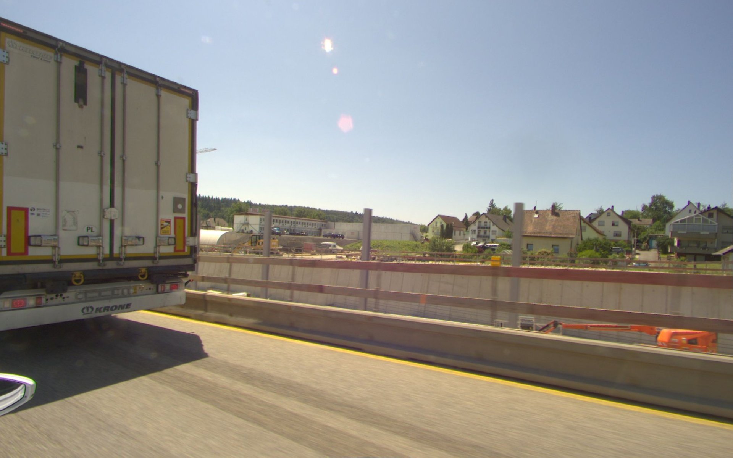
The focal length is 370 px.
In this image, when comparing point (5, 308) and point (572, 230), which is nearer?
point (5, 308)

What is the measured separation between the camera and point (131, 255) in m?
5.14

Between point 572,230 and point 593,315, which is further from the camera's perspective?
point 572,230

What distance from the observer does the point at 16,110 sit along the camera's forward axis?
410 cm

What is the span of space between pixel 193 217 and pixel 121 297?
148 cm

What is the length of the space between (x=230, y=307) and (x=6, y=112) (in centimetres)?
400

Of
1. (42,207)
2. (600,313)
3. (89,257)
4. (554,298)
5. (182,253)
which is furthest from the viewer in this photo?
(554,298)

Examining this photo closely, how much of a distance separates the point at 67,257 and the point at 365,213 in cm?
938

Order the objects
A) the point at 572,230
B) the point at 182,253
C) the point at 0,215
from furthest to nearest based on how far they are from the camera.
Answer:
the point at 572,230 > the point at 182,253 > the point at 0,215

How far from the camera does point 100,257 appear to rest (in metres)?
4.81

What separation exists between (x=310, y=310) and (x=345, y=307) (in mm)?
5343

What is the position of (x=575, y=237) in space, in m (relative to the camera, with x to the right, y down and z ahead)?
(31.71, 0.19, 57.13)

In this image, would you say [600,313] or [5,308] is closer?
[5,308]

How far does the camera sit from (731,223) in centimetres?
6933

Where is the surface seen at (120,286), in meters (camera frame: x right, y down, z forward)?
(-4.18, 0.81, 6.34)

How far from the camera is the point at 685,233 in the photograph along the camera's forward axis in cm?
7075

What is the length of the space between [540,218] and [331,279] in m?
40.3

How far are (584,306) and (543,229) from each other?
35834 mm

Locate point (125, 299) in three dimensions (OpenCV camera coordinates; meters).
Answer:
(-3.37, 0.85, 5.23)

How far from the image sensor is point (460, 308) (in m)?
32.5

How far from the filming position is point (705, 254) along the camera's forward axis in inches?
2714

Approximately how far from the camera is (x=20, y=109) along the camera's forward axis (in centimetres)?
415

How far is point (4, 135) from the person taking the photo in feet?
13.1
